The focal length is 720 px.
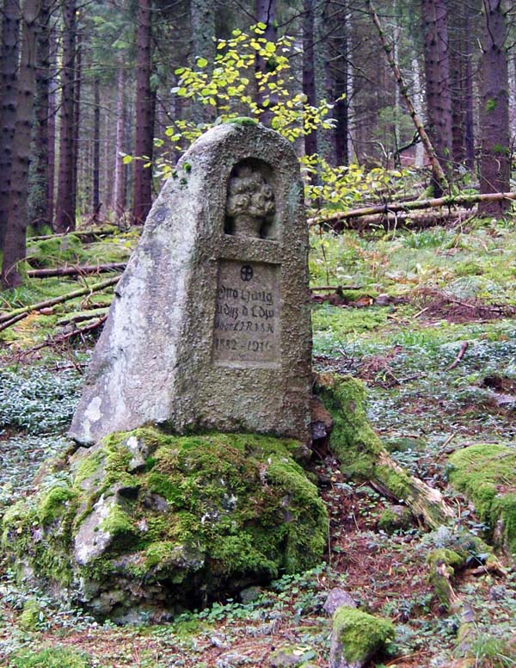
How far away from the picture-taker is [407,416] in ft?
20.9

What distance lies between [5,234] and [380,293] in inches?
265

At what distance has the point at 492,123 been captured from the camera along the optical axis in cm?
1391

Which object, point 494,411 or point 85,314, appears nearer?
point 494,411

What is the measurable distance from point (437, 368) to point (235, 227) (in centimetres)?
350

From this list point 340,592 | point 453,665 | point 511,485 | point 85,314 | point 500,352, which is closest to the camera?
point 453,665

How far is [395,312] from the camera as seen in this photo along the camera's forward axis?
10.5 metres

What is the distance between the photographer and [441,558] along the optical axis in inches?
145

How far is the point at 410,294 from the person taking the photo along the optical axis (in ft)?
36.2

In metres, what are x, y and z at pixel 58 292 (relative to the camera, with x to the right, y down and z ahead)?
(-3.57, -0.74, 12.79)

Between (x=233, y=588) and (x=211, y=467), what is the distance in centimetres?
71

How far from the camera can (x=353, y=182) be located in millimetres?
9008

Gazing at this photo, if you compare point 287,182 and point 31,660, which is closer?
point 31,660

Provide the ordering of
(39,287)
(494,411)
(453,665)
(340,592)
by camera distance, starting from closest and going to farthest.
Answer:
(453,665)
(340,592)
(494,411)
(39,287)

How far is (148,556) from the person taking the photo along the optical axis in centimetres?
391

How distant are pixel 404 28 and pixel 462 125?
178 inches

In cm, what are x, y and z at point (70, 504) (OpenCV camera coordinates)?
(-112, 102, 430)

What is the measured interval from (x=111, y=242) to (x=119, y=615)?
13.1 m

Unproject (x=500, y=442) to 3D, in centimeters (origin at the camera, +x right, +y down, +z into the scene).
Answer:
(184, 82, 541)

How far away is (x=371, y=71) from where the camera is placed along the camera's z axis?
94.7 ft

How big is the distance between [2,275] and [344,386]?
873 cm

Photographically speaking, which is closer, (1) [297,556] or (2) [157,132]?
(1) [297,556]

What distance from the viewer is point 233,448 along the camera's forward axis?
15.2 ft
